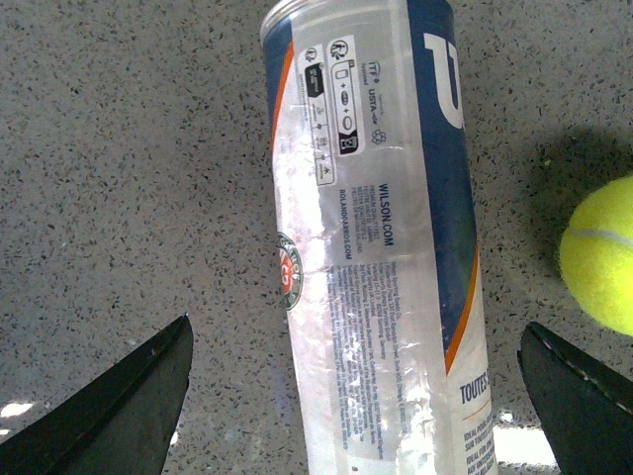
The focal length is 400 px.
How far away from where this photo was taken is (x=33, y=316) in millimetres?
215

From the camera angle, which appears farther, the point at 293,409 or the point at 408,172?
the point at 293,409

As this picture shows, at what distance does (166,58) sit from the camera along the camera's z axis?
0.675 ft

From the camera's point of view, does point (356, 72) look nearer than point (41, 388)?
Yes

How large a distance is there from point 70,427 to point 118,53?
207 mm

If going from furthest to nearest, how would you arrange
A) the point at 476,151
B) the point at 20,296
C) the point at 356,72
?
the point at 20,296 → the point at 476,151 → the point at 356,72

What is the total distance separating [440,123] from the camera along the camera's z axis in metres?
0.129

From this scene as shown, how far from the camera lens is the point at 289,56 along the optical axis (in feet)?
0.443

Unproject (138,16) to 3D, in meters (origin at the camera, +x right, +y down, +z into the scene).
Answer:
(-0.094, -0.120, 0.207)

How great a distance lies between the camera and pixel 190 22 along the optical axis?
8.04 inches

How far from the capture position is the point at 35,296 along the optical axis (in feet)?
0.705

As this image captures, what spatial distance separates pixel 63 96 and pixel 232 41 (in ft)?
0.320

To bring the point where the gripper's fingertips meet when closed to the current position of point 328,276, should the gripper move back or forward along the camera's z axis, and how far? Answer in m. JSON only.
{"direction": "forward", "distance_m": 0.033}

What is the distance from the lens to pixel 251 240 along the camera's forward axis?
20.3cm

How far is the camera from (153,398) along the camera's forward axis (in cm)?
8.0

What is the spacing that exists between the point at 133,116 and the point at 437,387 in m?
0.196

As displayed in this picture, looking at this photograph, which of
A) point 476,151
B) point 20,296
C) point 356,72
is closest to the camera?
point 356,72

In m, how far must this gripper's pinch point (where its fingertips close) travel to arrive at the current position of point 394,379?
0.039

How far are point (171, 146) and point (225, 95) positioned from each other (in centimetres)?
3.9

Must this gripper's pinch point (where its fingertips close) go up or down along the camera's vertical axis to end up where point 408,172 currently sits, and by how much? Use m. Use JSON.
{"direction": "up", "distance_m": 0.045}

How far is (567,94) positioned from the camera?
187mm

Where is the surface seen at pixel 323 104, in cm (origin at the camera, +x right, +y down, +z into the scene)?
(0.2, -4.6, 13.0)

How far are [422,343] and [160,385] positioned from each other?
0.081 metres

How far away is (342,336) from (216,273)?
96 mm

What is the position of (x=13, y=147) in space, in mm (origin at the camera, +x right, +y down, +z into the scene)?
(-167, -52, 215)

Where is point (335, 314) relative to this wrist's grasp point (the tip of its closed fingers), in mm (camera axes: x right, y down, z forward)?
(-1, 2, 33)

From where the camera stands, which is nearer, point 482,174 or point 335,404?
point 335,404
